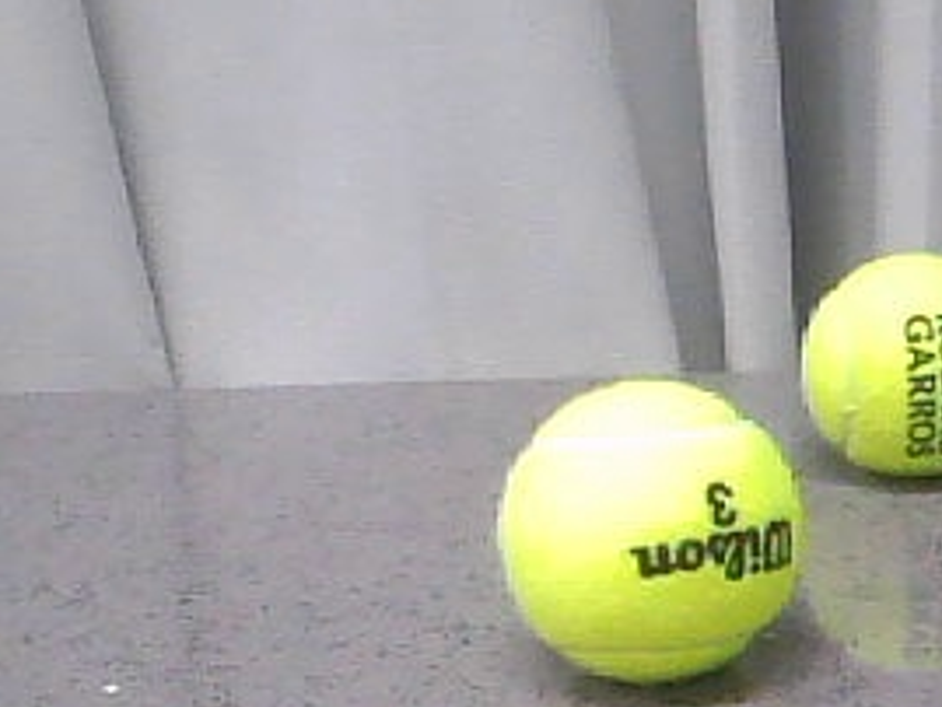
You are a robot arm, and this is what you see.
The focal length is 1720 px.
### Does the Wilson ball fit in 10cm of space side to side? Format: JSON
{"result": true}

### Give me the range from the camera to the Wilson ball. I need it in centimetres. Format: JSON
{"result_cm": 35.0}

